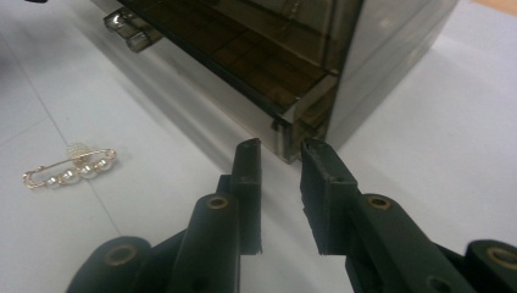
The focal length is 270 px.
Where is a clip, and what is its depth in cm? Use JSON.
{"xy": [87, 169], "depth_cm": 15.4}
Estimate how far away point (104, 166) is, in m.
0.16
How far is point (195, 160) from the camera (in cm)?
15.9
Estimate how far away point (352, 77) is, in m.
0.09
